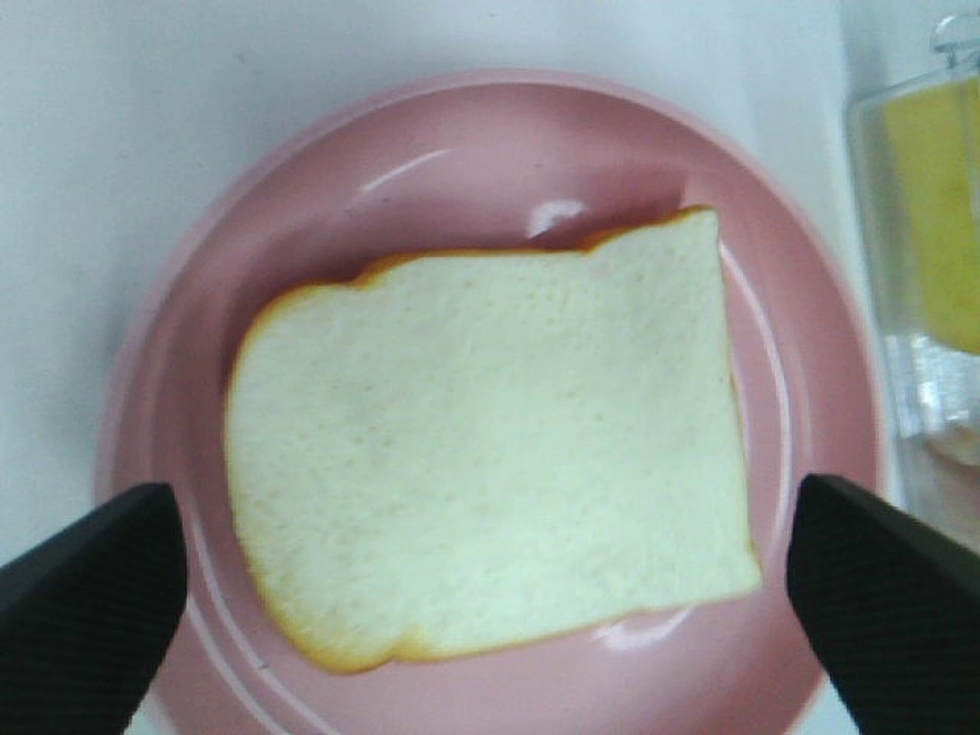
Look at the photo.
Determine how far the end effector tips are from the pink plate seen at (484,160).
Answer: 10.6cm
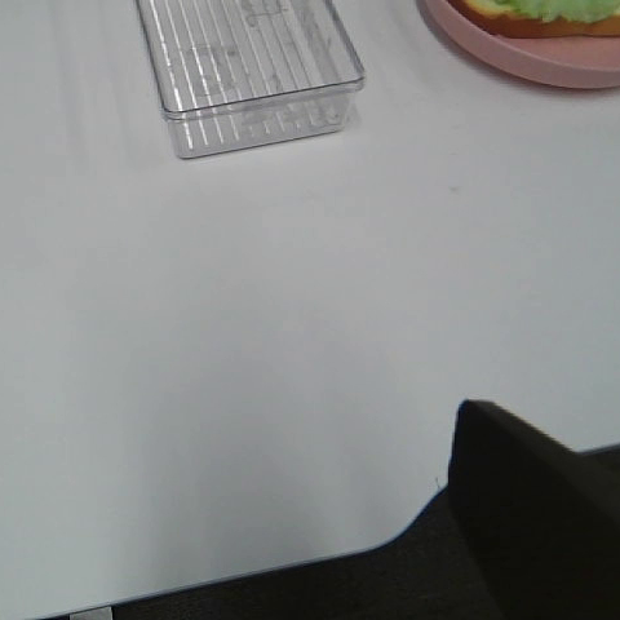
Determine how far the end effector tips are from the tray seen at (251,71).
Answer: 40.3cm
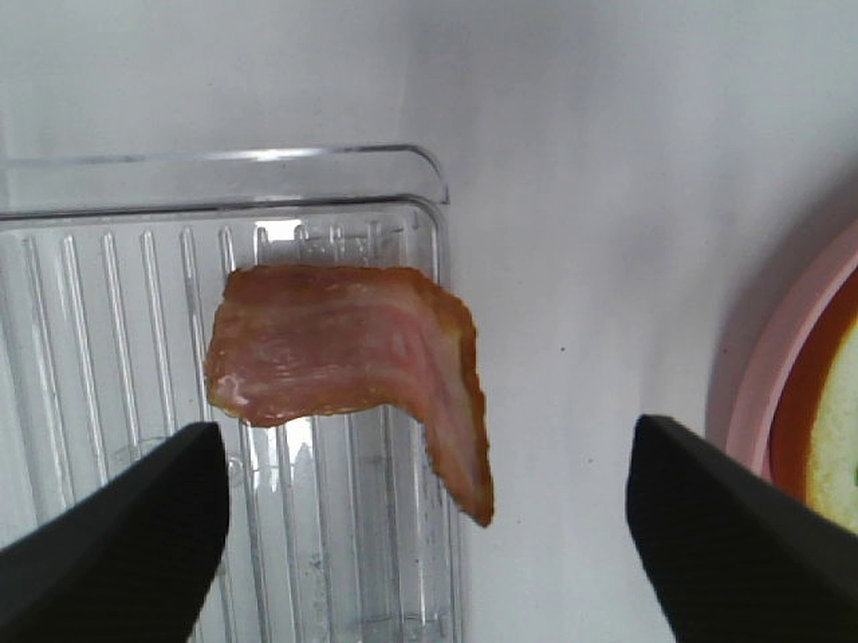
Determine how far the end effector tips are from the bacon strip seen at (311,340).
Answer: 8.3cm
